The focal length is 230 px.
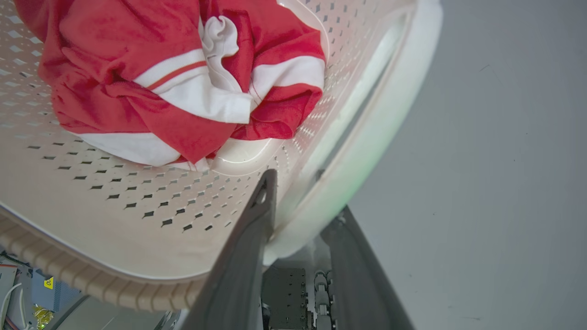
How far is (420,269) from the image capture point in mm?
278

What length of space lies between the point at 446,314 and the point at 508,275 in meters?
0.094

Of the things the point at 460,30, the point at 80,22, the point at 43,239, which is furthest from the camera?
the point at 460,30

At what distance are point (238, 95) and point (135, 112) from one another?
0.086 m

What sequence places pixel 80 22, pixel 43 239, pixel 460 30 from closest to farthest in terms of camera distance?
pixel 43 239, pixel 80 22, pixel 460 30

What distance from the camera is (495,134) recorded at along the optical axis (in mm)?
256

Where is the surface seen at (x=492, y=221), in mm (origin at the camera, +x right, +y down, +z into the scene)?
(248, 74, 269)

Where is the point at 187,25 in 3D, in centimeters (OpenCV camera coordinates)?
(-8.5, -11.1, 18.3)

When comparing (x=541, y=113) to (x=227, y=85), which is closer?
(x=227, y=85)

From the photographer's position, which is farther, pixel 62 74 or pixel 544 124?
pixel 544 124

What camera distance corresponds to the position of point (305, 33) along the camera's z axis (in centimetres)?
21.7

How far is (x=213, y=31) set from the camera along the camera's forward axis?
194 mm

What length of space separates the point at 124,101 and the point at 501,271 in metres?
0.457

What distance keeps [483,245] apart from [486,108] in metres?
0.168

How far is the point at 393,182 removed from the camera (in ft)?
0.871

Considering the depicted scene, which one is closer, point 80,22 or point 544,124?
point 80,22

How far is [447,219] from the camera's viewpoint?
0.270 metres

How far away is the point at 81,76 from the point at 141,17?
0.225 ft

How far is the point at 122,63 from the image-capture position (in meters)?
0.169

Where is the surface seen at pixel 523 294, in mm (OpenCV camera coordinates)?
(309, 177, 279)

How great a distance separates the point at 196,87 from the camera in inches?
7.18

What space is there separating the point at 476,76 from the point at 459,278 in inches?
9.79

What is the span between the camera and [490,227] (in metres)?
0.270
